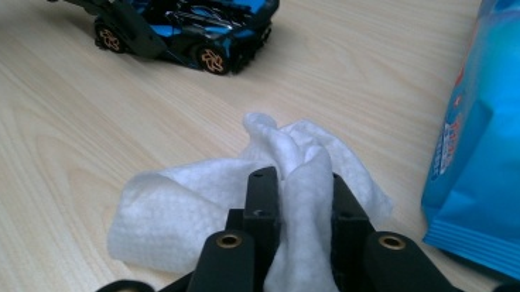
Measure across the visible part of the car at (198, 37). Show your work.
Actual size ~ 13.1 cm
Edge pixels: (96, 37), (267, 37)
Apparent size = 267 - 96 = 171 px
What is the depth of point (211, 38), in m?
0.195
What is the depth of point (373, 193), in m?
0.109
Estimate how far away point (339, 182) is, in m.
0.095
